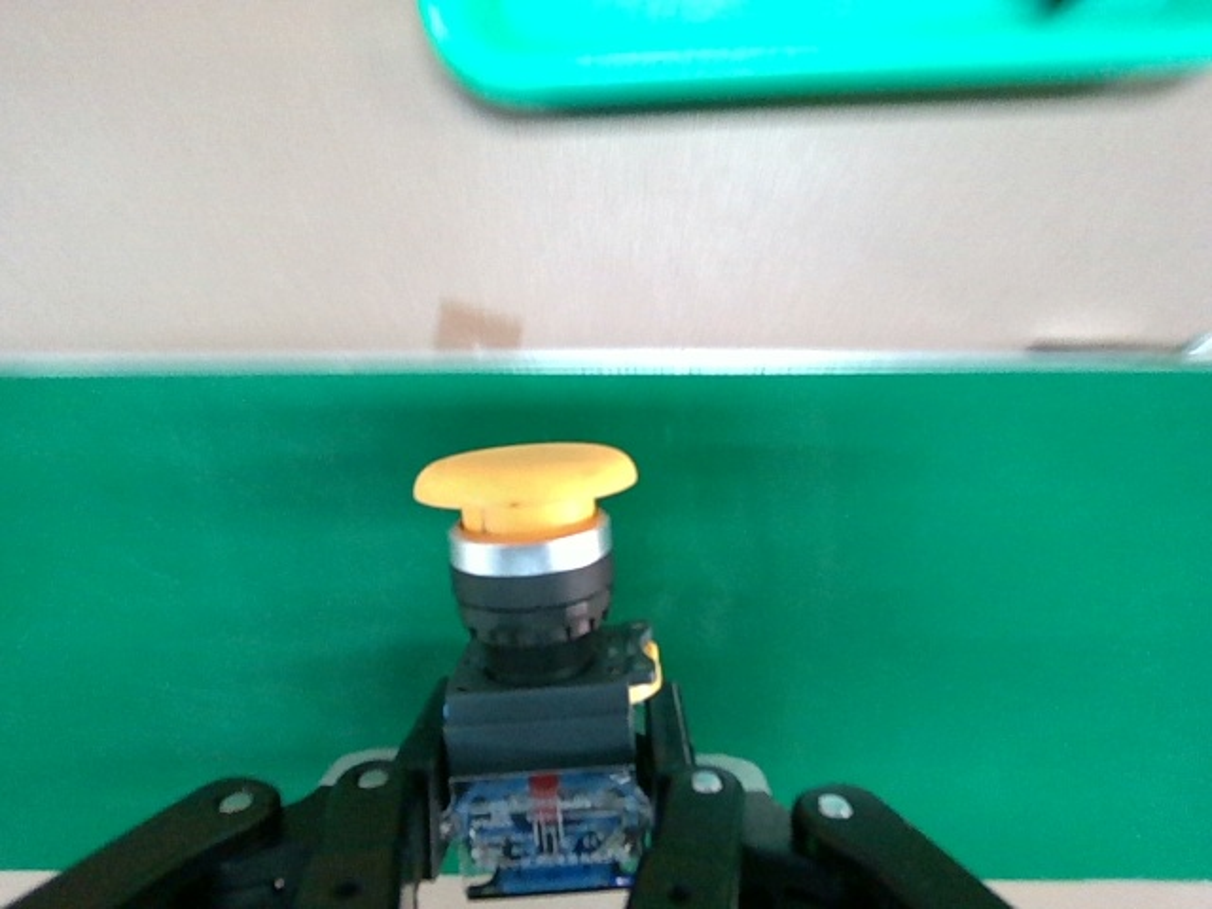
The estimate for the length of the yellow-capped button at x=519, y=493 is 1.5 in.
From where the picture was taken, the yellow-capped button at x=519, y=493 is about 5.1 in away.
